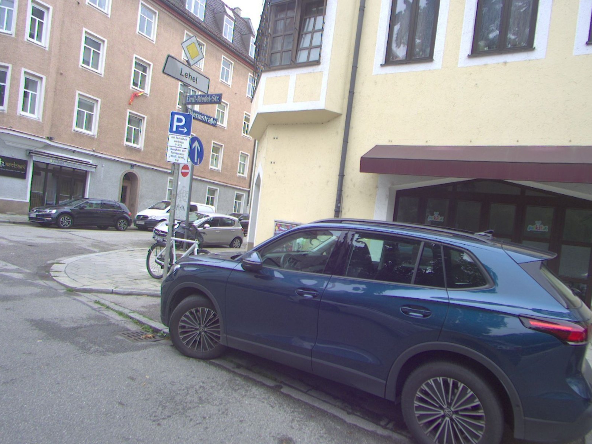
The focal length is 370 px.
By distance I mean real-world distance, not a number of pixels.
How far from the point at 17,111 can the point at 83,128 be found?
3.43m

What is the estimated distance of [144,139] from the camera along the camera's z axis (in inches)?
964

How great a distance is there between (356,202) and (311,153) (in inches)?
70.8

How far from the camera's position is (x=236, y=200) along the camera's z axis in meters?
32.8

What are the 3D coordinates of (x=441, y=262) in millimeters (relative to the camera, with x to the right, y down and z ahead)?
(1154, 311, 2843)

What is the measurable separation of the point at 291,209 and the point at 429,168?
3.82 m

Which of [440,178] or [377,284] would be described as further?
[440,178]

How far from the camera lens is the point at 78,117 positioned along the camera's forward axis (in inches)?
849

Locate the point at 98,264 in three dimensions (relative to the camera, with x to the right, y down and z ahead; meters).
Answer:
(-4.68, 0.98, 8.84)

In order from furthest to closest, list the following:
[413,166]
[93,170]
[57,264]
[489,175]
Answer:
1. [93,170]
2. [57,264]
3. [413,166]
4. [489,175]

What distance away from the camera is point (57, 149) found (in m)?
20.2

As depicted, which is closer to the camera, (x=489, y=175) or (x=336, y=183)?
(x=489, y=175)

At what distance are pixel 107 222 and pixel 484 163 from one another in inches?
656

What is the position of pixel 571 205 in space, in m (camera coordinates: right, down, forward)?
(5.24, -0.30, 6.73)

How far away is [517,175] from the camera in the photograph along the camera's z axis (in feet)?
20.5

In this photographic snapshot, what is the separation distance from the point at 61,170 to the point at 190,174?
1246 cm

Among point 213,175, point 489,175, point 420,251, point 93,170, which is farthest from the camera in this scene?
point 213,175

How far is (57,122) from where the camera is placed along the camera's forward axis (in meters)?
20.1

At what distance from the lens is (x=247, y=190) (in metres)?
33.6

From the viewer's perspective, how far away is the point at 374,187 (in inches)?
332

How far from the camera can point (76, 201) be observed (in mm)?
17849

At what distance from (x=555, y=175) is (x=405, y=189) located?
3078mm

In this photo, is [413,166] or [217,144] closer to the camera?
[413,166]
